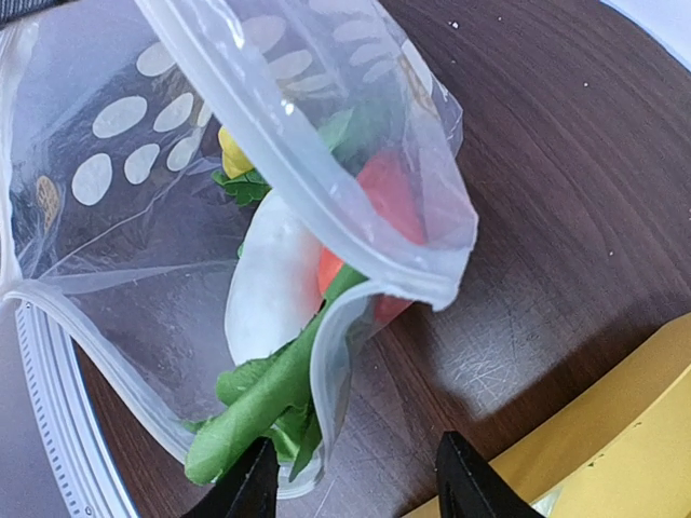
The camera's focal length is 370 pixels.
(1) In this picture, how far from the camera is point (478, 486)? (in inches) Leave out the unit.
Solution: 2.5
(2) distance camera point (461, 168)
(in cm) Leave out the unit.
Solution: 26.0
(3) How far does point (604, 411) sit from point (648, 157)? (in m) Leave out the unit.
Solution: 0.219
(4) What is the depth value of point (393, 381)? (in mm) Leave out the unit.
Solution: 233
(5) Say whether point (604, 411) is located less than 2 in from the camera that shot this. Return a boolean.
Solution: False
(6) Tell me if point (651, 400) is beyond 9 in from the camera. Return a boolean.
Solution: False
